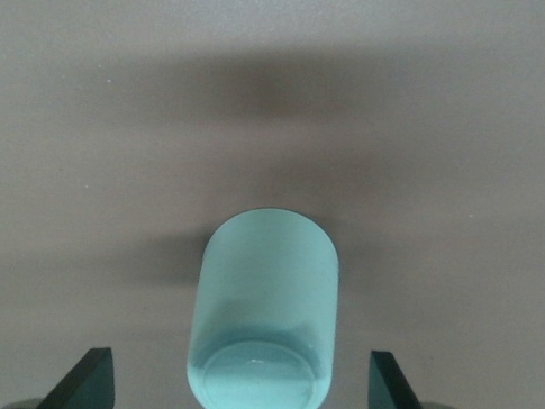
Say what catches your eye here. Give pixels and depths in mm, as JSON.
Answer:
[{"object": "mint green cup", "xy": [262, 326], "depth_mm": 158}]

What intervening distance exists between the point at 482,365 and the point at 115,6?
280 mm

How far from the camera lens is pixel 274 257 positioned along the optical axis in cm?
19.5

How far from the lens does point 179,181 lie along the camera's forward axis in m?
0.223

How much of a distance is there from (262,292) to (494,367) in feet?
0.578

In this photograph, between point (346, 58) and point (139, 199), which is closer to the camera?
point (346, 58)

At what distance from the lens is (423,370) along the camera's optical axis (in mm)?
265

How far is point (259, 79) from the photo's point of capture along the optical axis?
7.92 inches

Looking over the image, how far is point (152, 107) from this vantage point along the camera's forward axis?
0.683ft

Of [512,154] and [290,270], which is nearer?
[290,270]

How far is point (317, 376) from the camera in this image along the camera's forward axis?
6.37 inches

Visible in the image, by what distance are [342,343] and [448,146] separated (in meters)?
0.129

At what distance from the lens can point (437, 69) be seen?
19.6 centimetres

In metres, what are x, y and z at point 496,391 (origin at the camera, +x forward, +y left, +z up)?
(0.269, -0.140, -0.117)

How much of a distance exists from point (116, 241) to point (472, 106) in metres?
0.194

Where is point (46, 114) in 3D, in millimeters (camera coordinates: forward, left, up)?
(211, 110, 44)

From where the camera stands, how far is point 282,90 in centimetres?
20.3
